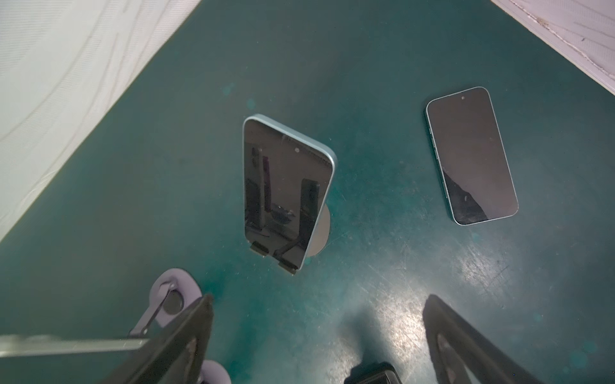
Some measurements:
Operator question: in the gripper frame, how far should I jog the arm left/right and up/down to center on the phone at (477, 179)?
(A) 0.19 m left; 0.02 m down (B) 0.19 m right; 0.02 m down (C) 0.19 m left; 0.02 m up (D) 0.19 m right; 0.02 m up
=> B
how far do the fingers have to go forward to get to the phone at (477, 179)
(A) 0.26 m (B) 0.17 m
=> B
